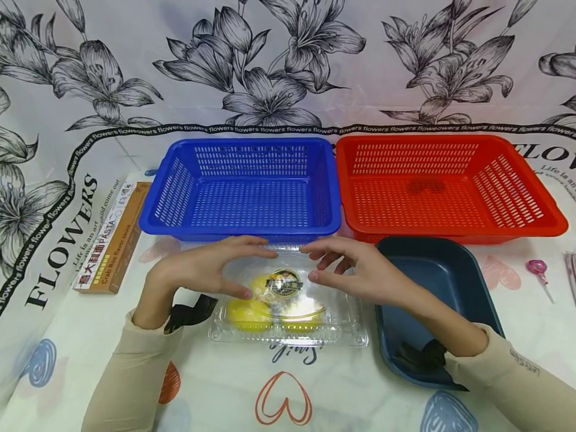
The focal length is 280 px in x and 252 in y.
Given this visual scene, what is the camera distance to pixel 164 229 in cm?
51.4

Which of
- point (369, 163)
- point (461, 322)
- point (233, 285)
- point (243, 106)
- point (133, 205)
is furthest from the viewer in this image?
point (369, 163)

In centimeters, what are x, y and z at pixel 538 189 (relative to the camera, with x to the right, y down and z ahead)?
(43.5, -5.2, 51.2)

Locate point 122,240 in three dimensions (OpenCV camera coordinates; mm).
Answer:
(-320, 53, 528)

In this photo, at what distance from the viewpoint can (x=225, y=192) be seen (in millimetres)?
639

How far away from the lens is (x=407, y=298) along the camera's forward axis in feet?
1.049

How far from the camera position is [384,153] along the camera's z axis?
636 millimetres

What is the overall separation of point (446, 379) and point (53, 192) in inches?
25.77

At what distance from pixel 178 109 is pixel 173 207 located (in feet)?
0.699

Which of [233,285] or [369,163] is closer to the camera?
[233,285]

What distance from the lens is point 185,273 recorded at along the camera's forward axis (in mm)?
332

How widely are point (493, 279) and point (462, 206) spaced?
0.582ft

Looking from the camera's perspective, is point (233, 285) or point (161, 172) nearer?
point (233, 285)

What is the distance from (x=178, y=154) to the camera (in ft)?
1.961

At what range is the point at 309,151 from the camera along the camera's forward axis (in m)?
0.619

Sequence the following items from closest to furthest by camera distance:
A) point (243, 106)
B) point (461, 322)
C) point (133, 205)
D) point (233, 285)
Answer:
point (461, 322), point (233, 285), point (243, 106), point (133, 205)

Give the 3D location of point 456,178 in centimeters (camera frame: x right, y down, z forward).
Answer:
(38.4, -9.5, 66.2)

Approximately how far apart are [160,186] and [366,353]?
18.73 inches

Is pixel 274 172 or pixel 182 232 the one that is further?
pixel 274 172

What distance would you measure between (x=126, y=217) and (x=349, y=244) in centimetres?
45.6

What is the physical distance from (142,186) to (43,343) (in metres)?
0.363

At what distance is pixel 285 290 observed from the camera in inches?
16.33

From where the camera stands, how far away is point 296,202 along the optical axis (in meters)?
0.622
